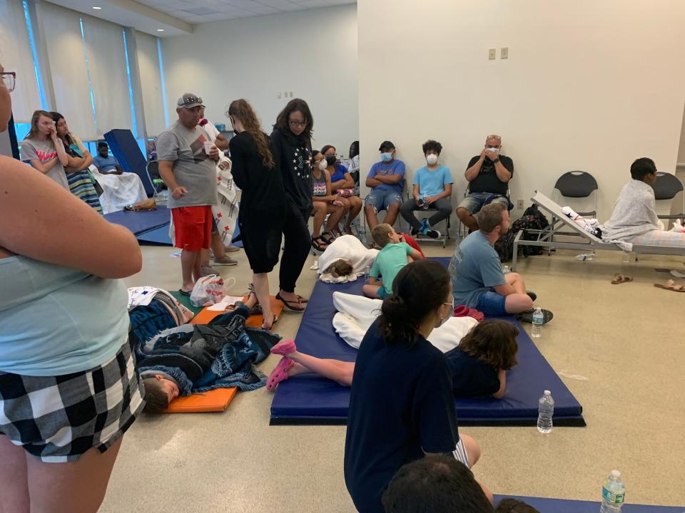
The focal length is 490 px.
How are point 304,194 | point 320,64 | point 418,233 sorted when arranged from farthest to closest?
point 320,64, point 418,233, point 304,194

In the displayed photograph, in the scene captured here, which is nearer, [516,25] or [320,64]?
[516,25]

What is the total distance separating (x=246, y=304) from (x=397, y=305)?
2.49m

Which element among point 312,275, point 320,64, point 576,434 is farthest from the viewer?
point 320,64

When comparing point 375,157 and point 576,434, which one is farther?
point 375,157

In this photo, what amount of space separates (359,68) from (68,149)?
135 inches

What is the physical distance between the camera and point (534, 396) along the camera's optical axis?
2.43 m

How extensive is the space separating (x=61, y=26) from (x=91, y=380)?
992cm

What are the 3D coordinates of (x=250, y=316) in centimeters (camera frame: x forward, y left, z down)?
(362, 68, 45)

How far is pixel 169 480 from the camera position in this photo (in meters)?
2.06

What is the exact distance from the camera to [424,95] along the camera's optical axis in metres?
5.95

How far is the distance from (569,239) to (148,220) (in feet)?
18.4

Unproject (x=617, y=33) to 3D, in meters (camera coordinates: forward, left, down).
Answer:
(5.23, -2.94, -2.38)

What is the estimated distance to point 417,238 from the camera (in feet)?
19.9

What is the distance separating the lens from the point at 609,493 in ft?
5.39

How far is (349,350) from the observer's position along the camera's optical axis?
300 centimetres

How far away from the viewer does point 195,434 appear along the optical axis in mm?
2355

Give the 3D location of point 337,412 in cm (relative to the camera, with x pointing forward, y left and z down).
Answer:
(240, 3, 77)

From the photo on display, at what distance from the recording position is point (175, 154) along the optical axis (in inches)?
146

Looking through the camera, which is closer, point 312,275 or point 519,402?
point 519,402

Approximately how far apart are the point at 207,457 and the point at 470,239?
2.10 metres

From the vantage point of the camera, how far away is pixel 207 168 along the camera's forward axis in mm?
3900

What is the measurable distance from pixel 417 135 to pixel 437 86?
61 cm
